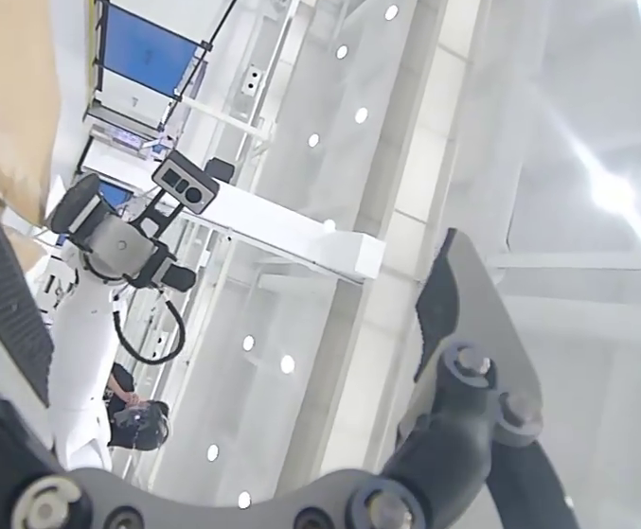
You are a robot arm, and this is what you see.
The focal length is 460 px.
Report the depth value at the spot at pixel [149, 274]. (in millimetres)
About 402 millimetres.
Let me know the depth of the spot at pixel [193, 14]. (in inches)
About 138.2 inches.
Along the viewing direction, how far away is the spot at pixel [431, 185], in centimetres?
About 943.4 centimetres.
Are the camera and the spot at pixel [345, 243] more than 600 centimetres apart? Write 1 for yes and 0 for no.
1
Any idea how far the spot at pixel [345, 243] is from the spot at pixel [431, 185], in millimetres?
About 2131 millimetres.
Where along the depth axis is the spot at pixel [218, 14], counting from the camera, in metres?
About 3.448 metres.
